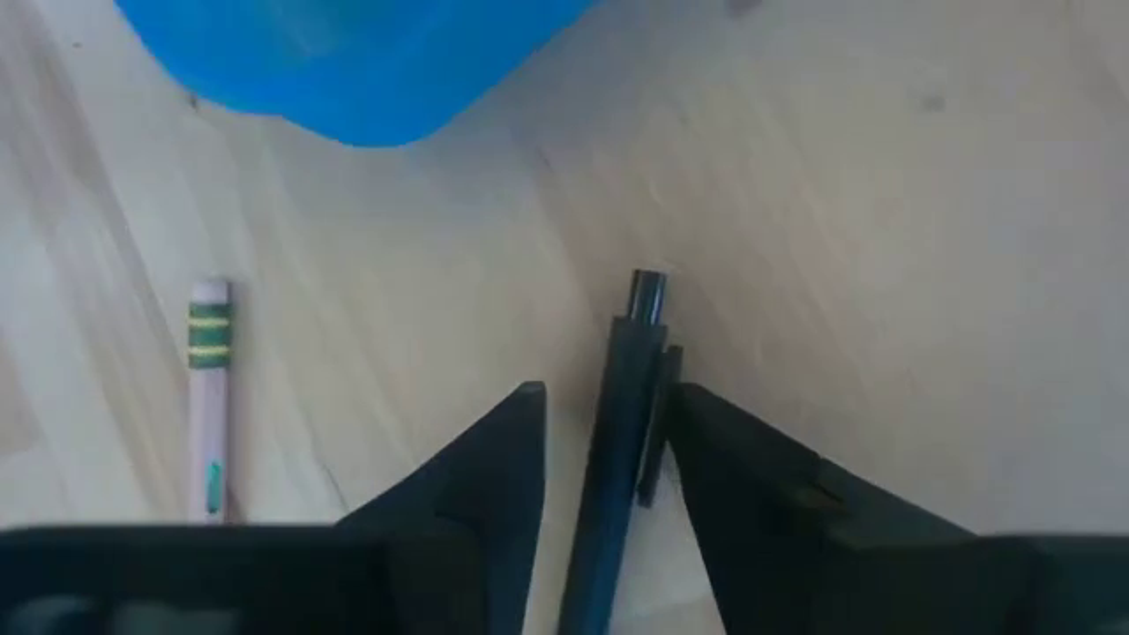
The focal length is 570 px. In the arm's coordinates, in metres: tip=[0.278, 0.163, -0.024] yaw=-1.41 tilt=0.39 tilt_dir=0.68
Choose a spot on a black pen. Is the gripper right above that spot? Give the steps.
Black pen: at (618, 424)
Spot straight below the gripper: (621, 415)
Error right in the image ≈ 0.001 m
Error up in the image ≈ 0.001 m
Image right, in the arm's axes = (cos(yaw), sin(yaw)) = (cos(-1.41), sin(-1.41)) = (0.160, -0.987)
Image up, in the arm's axes = (-sin(yaw), cos(yaw)) = (0.987, 0.160)
Move = error right · image right + error up · image up = 0.001 · (0.160, -0.987) + 0.001 · (0.987, 0.160) = (0.001, -0.001) m
Target = tip + move = (0.278, 0.163) + (0.001, -0.001) = (0.279, 0.162) m
Length of the move = √(0.001² + (-0.001)²) = 0.001 m
Lined up (within 0.02 m)? 0.001 < 0.02, so yes
